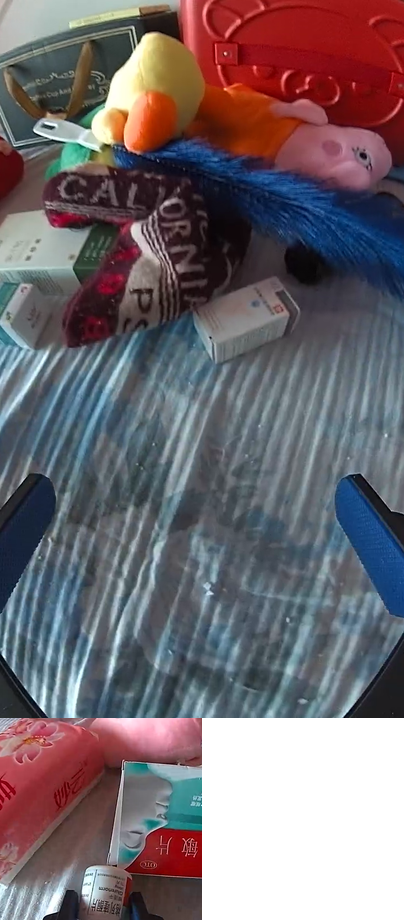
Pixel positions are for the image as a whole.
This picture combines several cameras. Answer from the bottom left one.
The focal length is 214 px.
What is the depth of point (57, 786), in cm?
12.8
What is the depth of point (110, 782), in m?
0.17
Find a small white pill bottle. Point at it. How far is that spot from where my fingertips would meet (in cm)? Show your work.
Where the fingertips would meet: pixel (100, 899), depth ≈ 13.1 cm
Small white pill bottle: pixel (101, 914), depth ≈ 10.7 cm
Forward = object depth - fingertip depth = 10.7 - 13.1 = -2.4 cm
Right of the fingertips ≈ 0.0 cm
Down from the fingertips ≈ 0.2 cm
Total distance = √(forward² + right² + down²) = √((-2.4)² + 0.0² + 0.2²) = 2.4 cm
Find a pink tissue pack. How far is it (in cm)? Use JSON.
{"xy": [18, 795], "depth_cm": 11.4}
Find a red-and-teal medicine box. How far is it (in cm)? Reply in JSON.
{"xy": [195, 820], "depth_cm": 11.8}
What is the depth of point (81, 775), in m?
0.14
